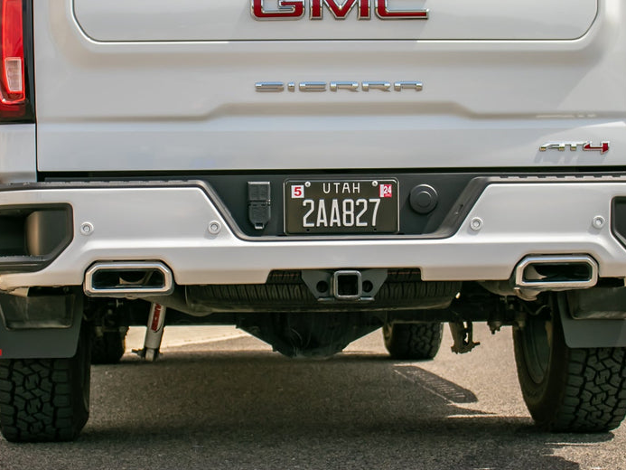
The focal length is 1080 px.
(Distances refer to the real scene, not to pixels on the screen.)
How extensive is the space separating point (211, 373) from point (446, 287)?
348 centimetres

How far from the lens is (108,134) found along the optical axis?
3.81 m

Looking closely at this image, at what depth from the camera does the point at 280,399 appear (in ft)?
20.3

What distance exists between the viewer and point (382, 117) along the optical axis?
12.8ft

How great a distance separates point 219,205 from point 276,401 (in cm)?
253

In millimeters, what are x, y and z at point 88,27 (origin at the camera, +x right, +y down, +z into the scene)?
(-790, -728, 3787)

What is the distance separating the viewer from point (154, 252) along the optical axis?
373cm

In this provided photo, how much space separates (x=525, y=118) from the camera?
394 centimetres

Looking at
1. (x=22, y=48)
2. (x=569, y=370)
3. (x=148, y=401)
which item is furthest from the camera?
(x=148, y=401)

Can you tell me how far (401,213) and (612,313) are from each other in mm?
1025

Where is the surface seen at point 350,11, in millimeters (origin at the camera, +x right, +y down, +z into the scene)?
(136, -799, 3859)

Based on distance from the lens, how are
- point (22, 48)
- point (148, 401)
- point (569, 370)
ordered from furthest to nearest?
point (148, 401) > point (569, 370) > point (22, 48)

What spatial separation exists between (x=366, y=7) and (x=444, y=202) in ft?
2.47

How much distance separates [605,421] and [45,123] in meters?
2.71

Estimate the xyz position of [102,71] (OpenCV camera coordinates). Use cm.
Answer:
(-74, -57, 380)

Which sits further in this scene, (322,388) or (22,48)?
(322,388)

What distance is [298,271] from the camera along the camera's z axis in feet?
12.7

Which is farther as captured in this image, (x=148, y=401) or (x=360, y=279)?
(x=148, y=401)

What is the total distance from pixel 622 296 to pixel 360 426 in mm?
1533

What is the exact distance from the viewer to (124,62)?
3796 millimetres

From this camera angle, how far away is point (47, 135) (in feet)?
12.4

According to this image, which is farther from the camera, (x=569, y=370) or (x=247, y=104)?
(x=569, y=370)

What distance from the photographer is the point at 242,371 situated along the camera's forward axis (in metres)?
7.48
